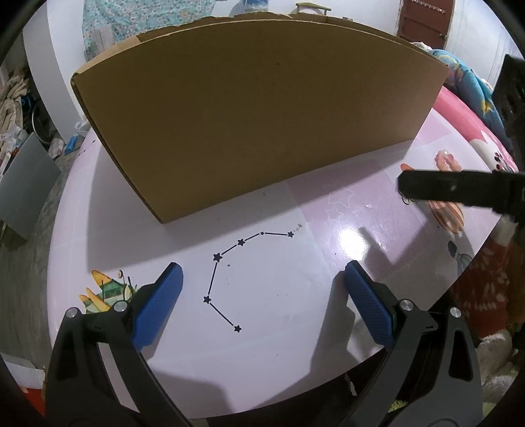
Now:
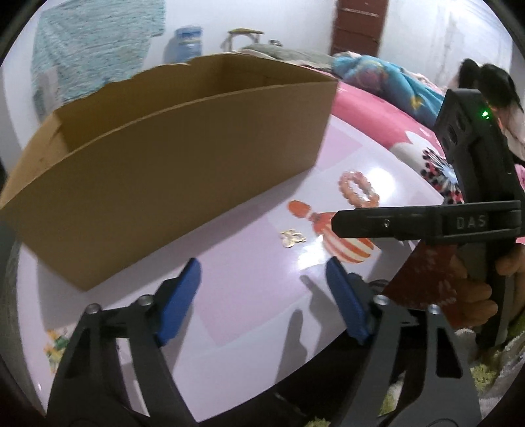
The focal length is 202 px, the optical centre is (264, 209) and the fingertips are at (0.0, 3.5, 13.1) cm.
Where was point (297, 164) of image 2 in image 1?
[403, 132]
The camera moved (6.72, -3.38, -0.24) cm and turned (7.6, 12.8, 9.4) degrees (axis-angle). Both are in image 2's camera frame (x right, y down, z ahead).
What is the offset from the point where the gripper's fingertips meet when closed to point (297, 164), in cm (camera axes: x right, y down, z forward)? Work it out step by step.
Match in image 1: (403, 132)
Lens distortion: too large to triangulate
Depth ≈ 21.5 cm
Right of the camera = (x - centre x) * depth / focal length = (297 - 264) * 21.5 / 202 = 3.5 cm
Down from the camera = (y - centre y) * depth / focal length = (164 - 209) * 21.5 / 202 = -4.8 cm
Offset = (right, down, depth) - fingertips = (3.5, -4.8, 21.5) - (0.0, 3.5, 13.1) = (3.5, -8.3, 8.4) cm
Between the fingers? no
